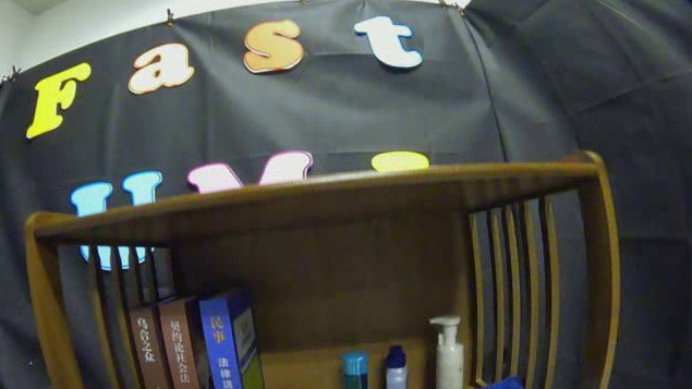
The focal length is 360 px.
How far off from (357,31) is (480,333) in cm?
109.4

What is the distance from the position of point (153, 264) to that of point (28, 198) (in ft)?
2.589

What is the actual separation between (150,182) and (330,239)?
1.937 ft

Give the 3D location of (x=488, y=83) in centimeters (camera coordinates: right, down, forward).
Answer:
(48.4, -45.0, 108.8)

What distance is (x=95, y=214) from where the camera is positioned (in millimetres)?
247

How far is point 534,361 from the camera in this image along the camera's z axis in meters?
0.373

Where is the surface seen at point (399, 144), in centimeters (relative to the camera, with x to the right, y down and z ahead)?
(15.2, -16.6, 99.9)

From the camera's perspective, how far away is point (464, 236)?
2.084 feet

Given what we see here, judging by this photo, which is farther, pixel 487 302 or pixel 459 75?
pixel 459 75

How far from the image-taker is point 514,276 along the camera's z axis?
45.4 centimetres

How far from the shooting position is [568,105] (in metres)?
0.881

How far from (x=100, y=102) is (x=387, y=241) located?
3.357ft

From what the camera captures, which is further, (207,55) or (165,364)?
(207,55)

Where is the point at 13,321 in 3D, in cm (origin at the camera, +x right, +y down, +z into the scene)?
(-106.0, 39.8, 69.6)

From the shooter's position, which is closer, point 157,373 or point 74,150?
point 157,373

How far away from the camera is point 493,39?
3.655ft

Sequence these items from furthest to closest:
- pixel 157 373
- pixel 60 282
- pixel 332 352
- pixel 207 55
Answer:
1. pixel 207 55
2. pixel 332 352
3. pixel 157 373
4. pixel 60 282

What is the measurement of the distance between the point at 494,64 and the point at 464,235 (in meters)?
0.834

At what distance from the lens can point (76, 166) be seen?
2.850ft

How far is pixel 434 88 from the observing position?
1072mm

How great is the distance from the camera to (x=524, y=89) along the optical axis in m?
1.030

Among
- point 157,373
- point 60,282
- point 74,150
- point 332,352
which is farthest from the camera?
point 74,150

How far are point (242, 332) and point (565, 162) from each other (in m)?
0.480
